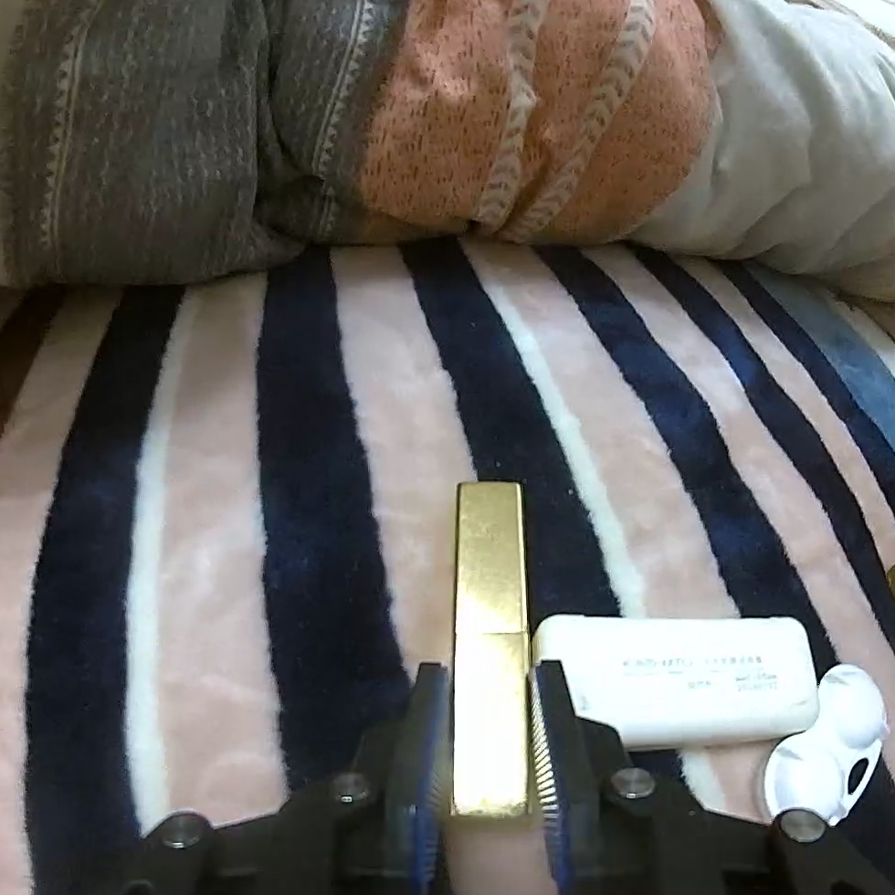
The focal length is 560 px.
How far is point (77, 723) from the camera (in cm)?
10.5
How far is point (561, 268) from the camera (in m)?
0.265
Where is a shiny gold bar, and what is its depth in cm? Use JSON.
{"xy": [489, 646], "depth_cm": 13.4}
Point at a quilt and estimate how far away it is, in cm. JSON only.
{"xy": [328, 79], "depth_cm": 15.0}
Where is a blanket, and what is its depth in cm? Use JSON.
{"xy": [199, 554], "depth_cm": 13.9}
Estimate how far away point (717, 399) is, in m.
0.228
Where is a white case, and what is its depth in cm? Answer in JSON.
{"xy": [684, 678], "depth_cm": 13.8}
